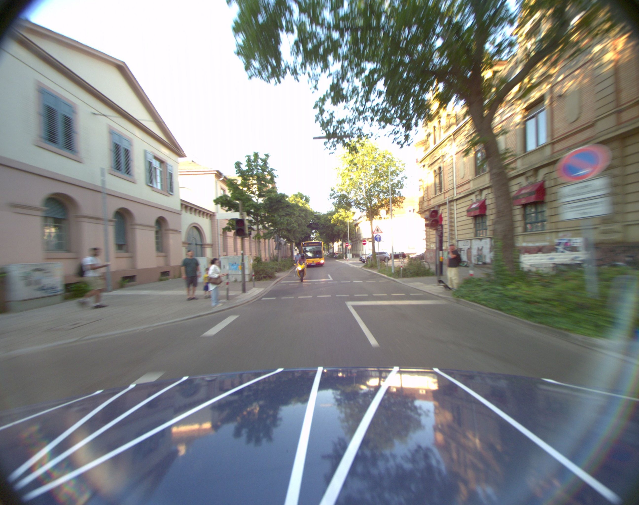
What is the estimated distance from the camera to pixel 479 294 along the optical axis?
6.49 meters

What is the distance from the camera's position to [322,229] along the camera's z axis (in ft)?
170

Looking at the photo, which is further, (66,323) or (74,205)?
(74,205)

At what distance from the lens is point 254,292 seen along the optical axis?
34.9 feet

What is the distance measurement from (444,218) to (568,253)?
33.4 ft

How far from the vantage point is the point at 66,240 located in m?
8.77

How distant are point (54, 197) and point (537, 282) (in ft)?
50.8

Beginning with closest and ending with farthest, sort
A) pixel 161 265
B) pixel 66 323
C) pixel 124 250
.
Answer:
pixel 66 323
pixel 124 250
pixel 161 265

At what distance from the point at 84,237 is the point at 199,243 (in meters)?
10.2

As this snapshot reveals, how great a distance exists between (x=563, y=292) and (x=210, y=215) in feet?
74.2

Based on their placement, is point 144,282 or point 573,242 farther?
point 144,282

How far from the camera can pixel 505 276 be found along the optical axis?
5.65m

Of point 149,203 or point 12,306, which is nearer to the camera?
point 12,306

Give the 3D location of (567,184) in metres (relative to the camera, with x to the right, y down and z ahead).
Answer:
(4.53, -1.29, 4.12)

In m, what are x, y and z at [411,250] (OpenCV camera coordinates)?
(18.72, -1.00, 46.16)

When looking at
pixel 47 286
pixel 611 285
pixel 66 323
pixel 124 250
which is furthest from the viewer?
pixel 124 250

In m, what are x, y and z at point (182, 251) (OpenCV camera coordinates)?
(-10.01, -0.28, 16.25)

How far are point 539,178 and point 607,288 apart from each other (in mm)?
8303

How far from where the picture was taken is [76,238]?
893cm

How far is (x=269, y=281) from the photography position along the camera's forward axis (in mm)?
13815

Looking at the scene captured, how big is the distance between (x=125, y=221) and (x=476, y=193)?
20306 mm

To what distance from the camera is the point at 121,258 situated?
11.0 metres

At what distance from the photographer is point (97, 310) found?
691 cm
